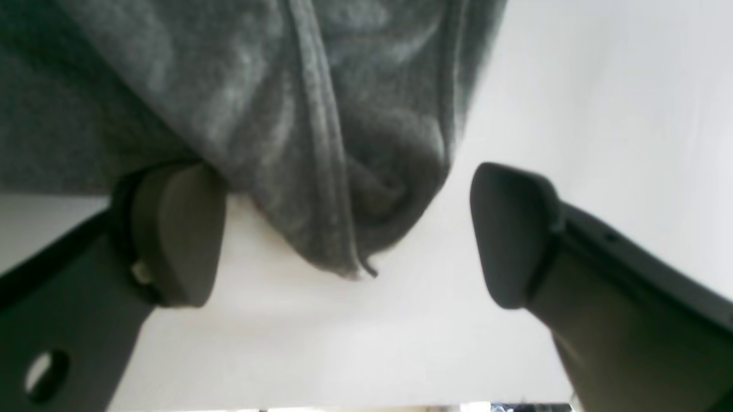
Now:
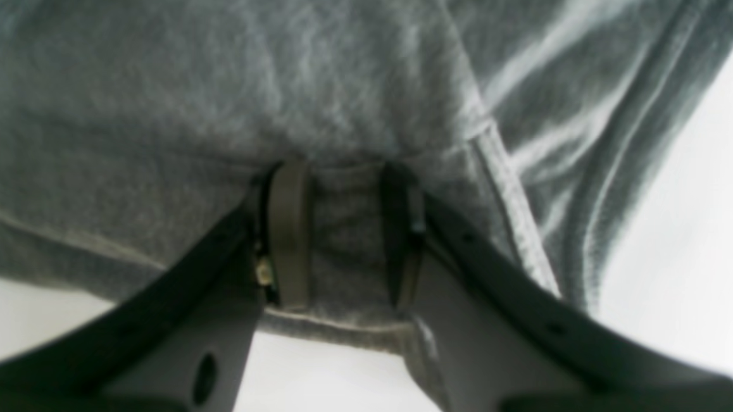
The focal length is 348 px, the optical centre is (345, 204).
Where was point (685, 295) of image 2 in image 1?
[512, 118]
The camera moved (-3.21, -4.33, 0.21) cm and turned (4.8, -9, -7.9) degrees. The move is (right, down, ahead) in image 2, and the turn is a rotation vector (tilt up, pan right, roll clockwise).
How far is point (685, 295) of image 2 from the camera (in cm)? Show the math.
In image 1: (512, 118)
Lens distortion: small
With the camera's turn undone = (512, 118) rotated by (-4.8, 9, 7.9) degrees = (591, 171)
Shift in y = 171 - 295 = -124 px
Pixels from centre = 171 - 204 = -33 px
Depth = (focal length * move down - pixels from centre * move ahead) / shift = (348 * (-4.33) - (-33) * 0.21) / (-124) = (-1506.84 - (-6.93)) / (-124) = -1499.91 / (-124) = 12.1 cm
